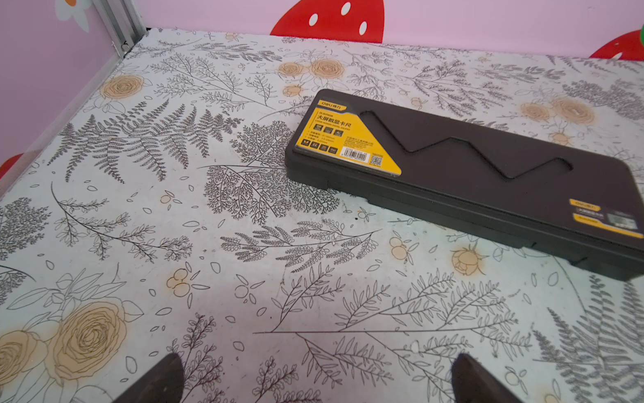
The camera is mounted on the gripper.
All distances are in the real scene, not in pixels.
Let me check the distance from point <386, 42> to point <224, 167>. No need to be exact.
~301 millimeters
Let me check the distance from point <331, 356> to point <422, 31>. No need to be exact.
~399 millimeters
Let me check the distance from point <514, 329> to point <39, 333>. No need to be exact.
~274 millimeters
